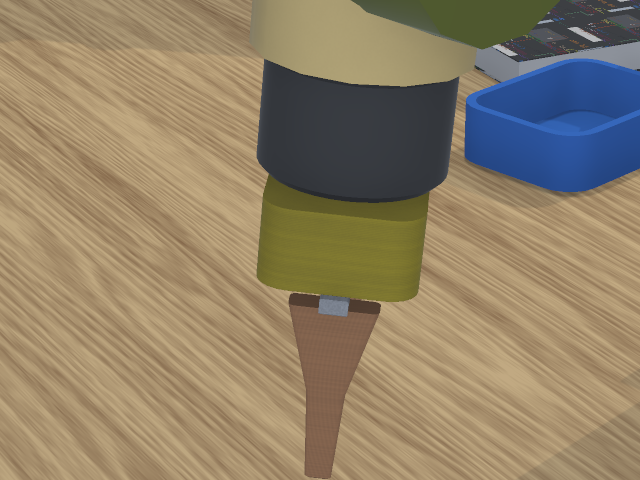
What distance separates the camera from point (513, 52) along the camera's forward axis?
1492mm

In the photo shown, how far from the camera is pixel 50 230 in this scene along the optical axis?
1.263 meters

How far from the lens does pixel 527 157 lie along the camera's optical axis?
132.7 cm

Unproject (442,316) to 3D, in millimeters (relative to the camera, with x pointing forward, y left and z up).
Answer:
(1156, -68, -42)

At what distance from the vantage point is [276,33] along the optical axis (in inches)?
29.20

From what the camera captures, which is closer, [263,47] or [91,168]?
[263,47]

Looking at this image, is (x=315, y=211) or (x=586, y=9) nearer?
(x=315, y=211)

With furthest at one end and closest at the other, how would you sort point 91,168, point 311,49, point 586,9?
point 586,9, point 91,168, point 311,49

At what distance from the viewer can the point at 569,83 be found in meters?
1.435

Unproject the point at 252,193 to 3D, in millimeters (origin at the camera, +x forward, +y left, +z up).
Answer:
(1316, 42, 29)

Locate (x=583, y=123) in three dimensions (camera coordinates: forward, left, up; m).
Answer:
(1.420, -0.178, 0.079)

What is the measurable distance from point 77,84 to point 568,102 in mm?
350

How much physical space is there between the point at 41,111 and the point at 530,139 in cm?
35.1

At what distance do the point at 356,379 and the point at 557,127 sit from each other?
1.261 feet

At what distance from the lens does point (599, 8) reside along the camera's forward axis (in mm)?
1585

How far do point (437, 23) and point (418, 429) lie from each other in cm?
38.1

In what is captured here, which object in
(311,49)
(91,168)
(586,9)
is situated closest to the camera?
(311,49)

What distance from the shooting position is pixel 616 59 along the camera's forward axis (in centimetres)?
151.5

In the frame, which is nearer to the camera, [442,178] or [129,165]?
[442,178]

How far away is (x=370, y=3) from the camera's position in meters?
0.714

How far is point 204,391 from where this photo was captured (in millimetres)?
1076

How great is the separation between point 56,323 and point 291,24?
451 millimetres
